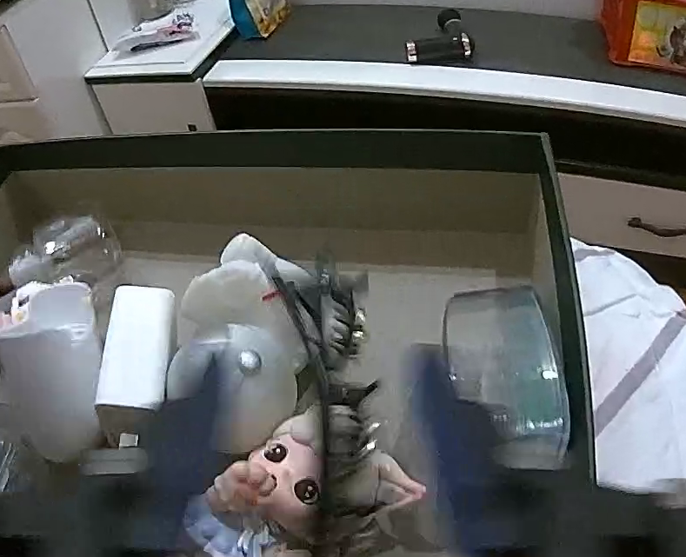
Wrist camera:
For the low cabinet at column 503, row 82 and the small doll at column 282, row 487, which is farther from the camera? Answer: low cabinet
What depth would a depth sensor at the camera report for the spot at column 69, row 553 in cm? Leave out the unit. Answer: 6.3
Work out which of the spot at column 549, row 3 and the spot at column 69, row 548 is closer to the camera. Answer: spot at column 69, row 548
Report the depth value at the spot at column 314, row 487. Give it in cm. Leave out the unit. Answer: 13.9
